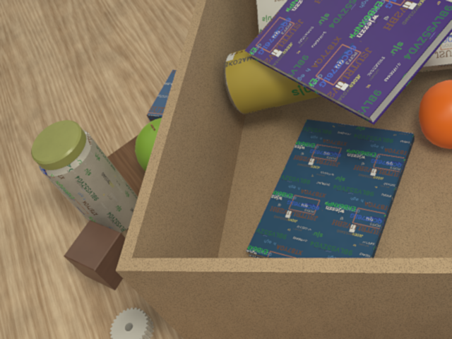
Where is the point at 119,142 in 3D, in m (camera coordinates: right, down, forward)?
(-0.151, -0.038, 0.824)

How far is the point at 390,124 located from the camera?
68.5 centimetres

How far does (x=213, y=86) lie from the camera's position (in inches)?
26.33

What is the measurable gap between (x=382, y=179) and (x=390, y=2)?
18.4 centimetres

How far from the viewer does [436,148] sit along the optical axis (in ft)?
2.12

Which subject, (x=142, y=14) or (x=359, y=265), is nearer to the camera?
(x=359, y=265)

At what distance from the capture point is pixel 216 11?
691 mm

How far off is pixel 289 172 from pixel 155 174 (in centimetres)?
20.4

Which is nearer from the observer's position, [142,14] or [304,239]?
[304,239]

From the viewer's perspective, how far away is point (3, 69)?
3.405 feet

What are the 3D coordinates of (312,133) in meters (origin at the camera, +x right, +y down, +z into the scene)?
(0.104, -0.043, 0.700)

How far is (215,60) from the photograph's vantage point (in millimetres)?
680

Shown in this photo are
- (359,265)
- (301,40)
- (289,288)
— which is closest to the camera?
(359,265)

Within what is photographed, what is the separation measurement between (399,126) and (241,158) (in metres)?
0.19

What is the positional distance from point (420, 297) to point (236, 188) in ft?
1.04

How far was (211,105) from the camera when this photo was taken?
0.66m

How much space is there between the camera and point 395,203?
0.62 meters
